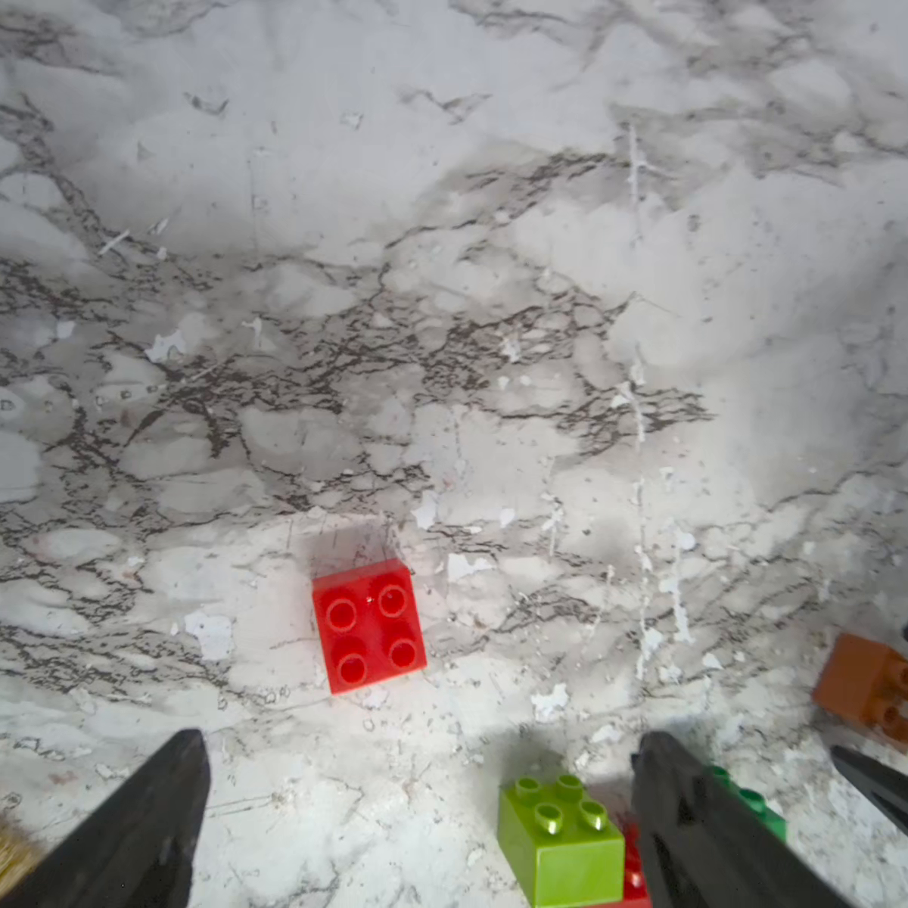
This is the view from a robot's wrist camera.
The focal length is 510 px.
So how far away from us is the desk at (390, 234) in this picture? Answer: 7.2 inches
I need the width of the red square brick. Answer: 1.2 inches
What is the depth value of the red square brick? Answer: 6.3 inches
